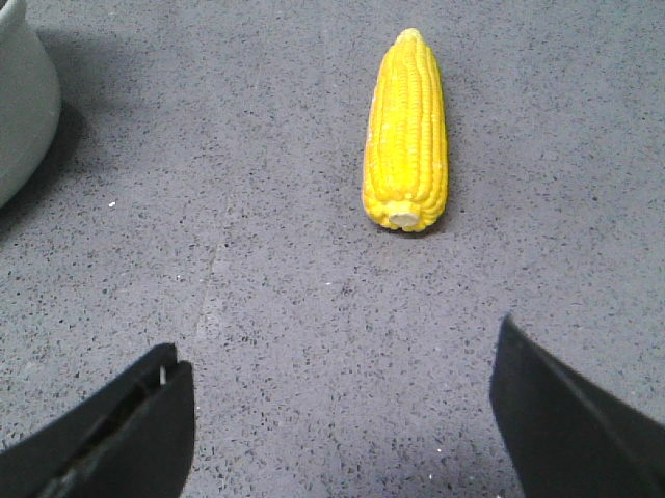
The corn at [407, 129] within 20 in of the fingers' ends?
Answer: Yes
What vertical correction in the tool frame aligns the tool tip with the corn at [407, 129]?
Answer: 0.9 in up
